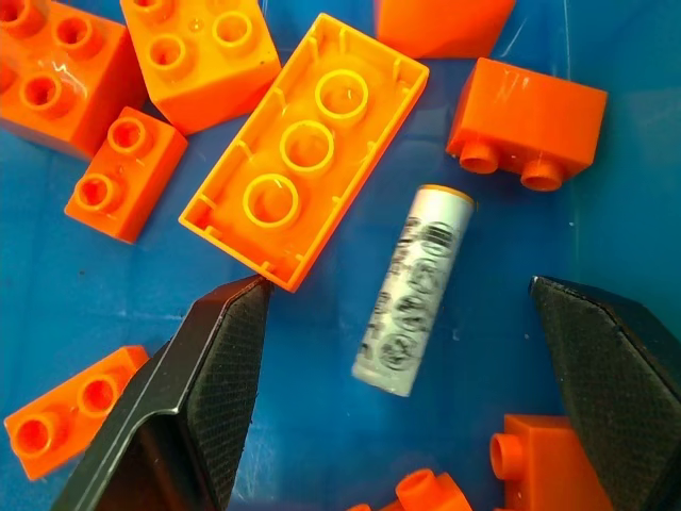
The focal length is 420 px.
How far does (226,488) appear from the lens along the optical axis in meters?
0.067

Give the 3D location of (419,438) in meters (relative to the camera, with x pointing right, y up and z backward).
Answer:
(0.020, -0.044, -0.100)

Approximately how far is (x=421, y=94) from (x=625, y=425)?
0.084 meters

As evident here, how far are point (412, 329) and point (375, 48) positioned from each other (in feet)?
0.211

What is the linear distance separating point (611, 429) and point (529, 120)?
0.063 m

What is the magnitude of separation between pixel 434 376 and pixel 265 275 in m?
0.048

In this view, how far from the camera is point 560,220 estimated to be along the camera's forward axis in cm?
10.6

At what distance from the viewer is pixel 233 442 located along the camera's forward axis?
0.232 ft

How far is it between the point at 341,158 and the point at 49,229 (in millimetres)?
80

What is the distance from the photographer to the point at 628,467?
0.066 metres

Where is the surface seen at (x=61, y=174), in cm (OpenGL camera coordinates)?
(-7.4, 2.2, -11.2)

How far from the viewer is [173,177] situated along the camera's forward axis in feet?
0.363

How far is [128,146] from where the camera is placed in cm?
10.5

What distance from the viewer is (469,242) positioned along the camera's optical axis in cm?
10.6

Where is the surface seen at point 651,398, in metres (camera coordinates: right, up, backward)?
(0.047, -0.021, -0.062)

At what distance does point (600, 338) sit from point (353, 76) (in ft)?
0.240

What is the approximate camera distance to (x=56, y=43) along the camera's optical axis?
95 millimetres

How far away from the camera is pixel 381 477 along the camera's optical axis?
0.326 feet
